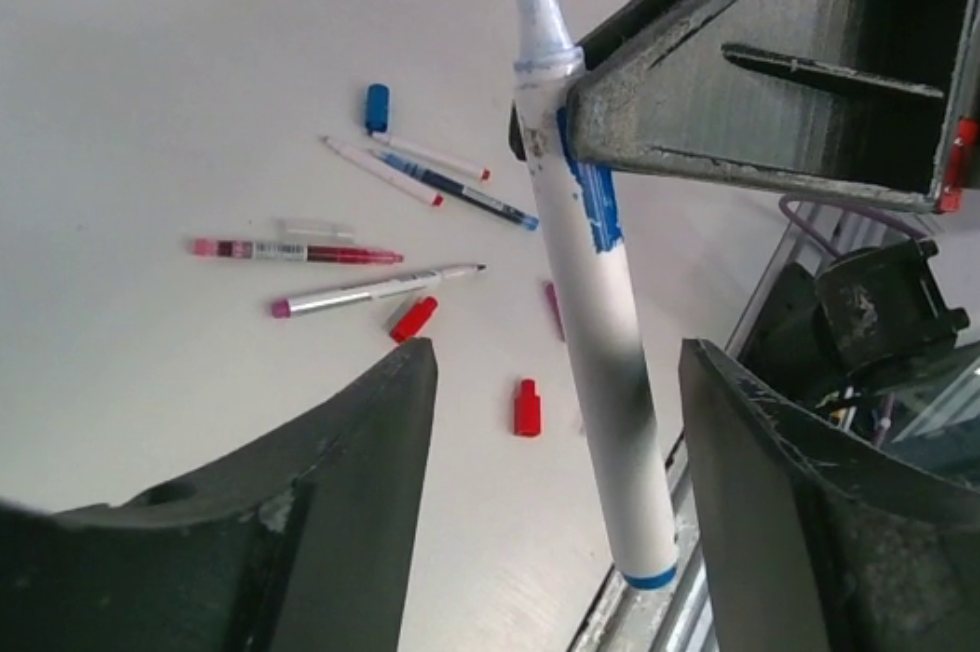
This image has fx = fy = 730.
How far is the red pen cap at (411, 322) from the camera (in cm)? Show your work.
True span: about 3.5 cm
Edges: (394, 340), (435, 299)
Span in the image = sqrt((435 - 394)^2 + (340 - 299)^2) = 58 px
Distance from the camera = focal length * true span / span in the image = 730 * 3.5 / 58 = 44.1 cm
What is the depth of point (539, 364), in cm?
46.6
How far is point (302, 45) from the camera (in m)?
0.49
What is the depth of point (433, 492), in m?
0.40
